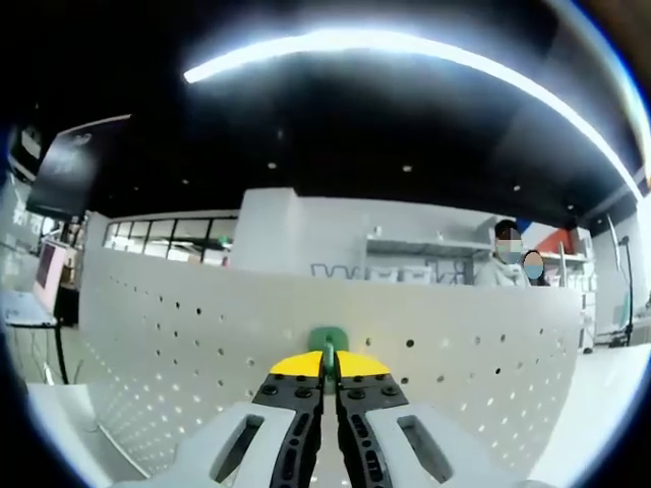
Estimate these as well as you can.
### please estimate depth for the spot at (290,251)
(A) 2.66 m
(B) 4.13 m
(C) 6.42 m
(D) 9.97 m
(A) 2.66 m

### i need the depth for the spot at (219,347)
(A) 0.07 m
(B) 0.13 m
(B) 0.13 m

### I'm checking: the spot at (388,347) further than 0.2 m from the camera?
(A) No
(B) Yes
(A) No

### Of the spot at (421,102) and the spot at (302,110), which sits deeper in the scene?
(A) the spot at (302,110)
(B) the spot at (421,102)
(A) the spot at (302,110)

